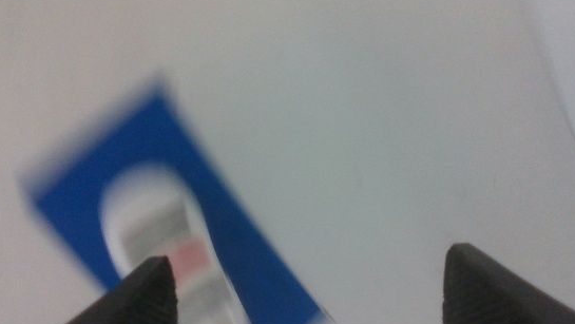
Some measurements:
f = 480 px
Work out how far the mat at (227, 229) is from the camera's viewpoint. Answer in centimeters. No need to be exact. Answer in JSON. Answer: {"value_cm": 33}
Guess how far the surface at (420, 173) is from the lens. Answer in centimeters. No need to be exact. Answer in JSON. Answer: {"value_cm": 40}
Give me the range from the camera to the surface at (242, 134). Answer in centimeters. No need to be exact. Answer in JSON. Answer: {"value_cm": 33}
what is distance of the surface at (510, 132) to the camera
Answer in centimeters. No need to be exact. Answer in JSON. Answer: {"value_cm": 45}
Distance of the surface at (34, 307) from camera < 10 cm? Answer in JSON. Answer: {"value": false}
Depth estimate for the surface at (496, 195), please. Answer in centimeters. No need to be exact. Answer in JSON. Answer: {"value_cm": 45}
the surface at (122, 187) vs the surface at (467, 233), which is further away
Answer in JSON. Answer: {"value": "surface at (467, 233)"}
